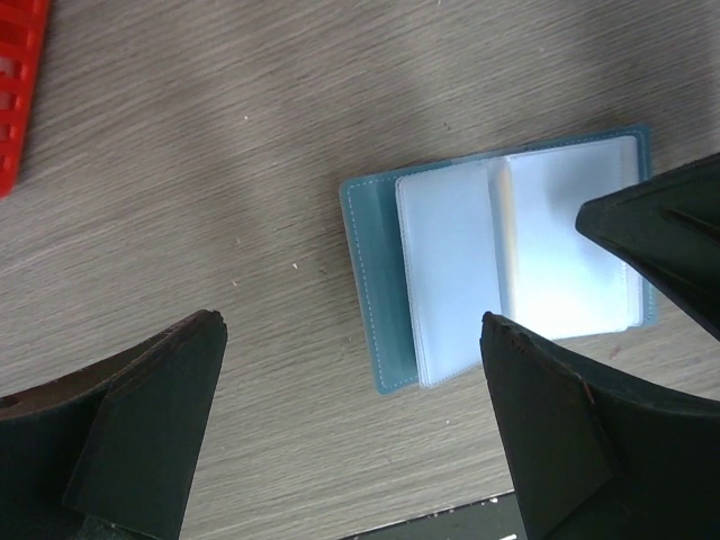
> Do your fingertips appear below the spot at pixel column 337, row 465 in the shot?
no
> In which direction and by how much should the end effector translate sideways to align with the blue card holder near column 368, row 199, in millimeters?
7 millimeters to the right
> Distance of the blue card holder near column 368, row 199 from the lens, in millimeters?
198 millimeters
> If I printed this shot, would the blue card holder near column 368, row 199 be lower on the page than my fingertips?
no
